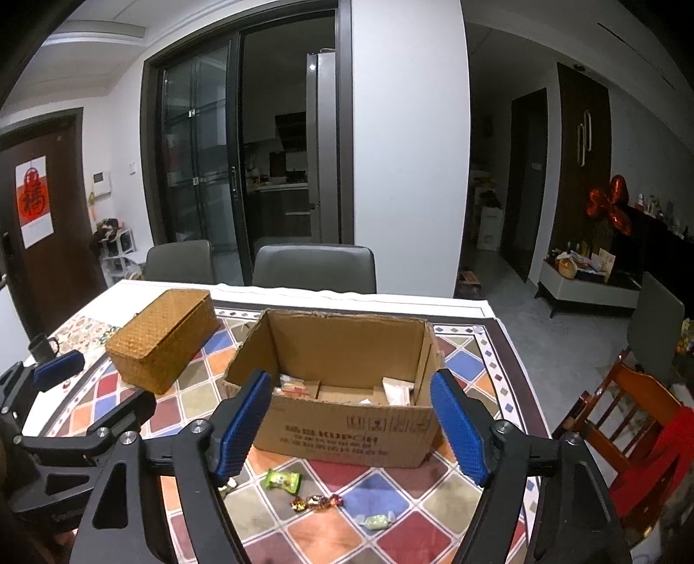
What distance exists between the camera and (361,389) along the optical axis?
1.374ft

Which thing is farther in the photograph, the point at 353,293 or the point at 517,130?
the point at 517,130

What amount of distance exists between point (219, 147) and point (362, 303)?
4.831 feet

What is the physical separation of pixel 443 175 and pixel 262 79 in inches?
126.40

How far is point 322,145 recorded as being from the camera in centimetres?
135.5

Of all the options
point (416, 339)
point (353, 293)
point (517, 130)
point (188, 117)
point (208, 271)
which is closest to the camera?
point (416, 339)

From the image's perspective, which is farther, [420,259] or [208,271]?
[420,259]

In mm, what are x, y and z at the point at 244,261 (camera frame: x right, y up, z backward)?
(-718, 250, -1703)

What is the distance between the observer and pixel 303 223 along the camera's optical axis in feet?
11.15

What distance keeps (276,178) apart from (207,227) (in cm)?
216.9

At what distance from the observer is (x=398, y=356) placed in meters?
0.38

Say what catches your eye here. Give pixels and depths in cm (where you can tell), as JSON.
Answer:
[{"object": "dark mug", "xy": [41, 347]}, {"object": "open cardboard box", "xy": [347, 438], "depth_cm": 26.3}, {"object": "wooden chair", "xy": [629, 416]}, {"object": "closed woven basket", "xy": [162, 338], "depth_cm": 39.9}]

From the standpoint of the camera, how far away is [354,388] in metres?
0.42

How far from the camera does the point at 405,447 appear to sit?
26.3 cm

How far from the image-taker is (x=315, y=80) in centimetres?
121.0

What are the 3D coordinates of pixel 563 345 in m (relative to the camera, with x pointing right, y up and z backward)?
(1.599, -0.348, -1.523)

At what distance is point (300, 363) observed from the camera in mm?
409

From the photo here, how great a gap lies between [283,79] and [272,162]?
1263mm
